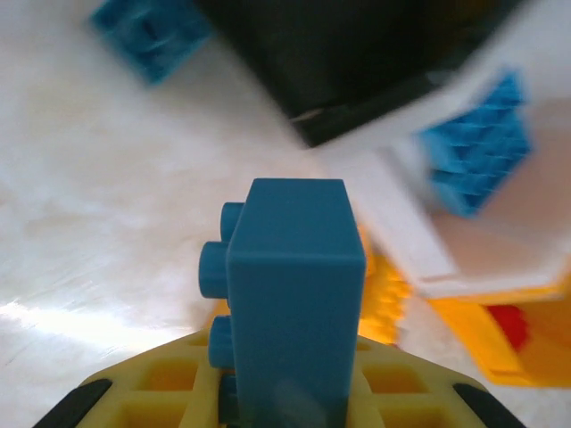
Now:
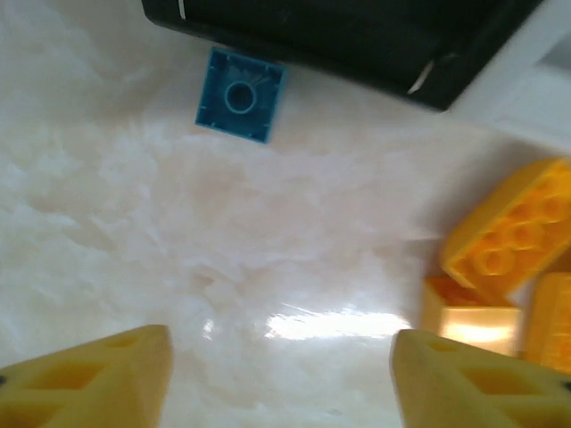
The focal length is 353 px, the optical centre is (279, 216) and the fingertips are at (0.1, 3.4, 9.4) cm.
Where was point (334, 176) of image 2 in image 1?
[194, 158]
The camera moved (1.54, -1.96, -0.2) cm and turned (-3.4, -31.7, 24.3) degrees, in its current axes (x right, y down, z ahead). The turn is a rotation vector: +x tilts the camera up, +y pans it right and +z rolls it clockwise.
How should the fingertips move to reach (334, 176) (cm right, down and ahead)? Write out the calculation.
Same point in image 1: (194, 158)
Lens distortion: small
Corrected for the turn = (194, 158) rotated by (3.4, 31.7, -24.3) degrees = (367, 135)
Parallax in y = 135 - 176 = -41 px
Pixels from centre = 135 - 216 = -81 px
Depth = (focal length × move down - pixels from centre × move ahead) / parallax = (353 × (-1.96) - (-81) × (-0.2)) / (-41) = (-691.88 - 16.2) / (-41) = -708.08 / (-41) = 17.3 cm
Right of the camera = (x - centre x) × depth / focal length = (334 - 279) × 17.3 / 353 = 2.7 cm
Down from the camera = (y - centre y) × depth / focal length = (176 - 216) × 17.3 / 353 = -2.0 cm
Offset = (right, down, depth) - fingertips = (2.7, -2.0, 17.3) - (0.1, 3.4, 9.4) = (2.6, -5.4, 7.9) cm
Between the fingers? no
